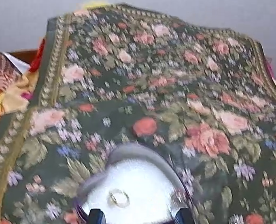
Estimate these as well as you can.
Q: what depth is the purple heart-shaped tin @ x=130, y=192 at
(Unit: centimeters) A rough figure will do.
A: 21
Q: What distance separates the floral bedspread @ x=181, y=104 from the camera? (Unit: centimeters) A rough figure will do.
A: 34
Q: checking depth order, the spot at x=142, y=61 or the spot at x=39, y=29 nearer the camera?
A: spot at x=142, y=61
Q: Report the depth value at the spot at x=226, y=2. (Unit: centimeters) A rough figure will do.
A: 143
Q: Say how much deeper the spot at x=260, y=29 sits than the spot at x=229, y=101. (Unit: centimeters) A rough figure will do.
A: 109
